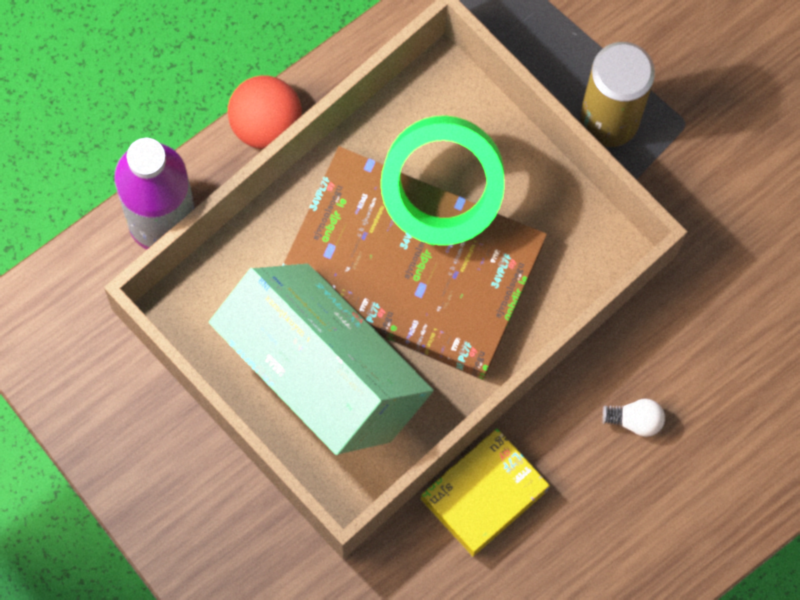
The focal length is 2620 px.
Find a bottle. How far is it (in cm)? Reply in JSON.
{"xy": [152, 190], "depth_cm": 216.8}
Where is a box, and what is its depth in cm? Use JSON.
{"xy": [320, 357], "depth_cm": 214.1}
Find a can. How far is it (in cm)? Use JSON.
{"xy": [617, 93], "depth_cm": 221.2}
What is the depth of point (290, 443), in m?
2.264
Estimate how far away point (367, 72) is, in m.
2.276
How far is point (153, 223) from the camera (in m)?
2.221
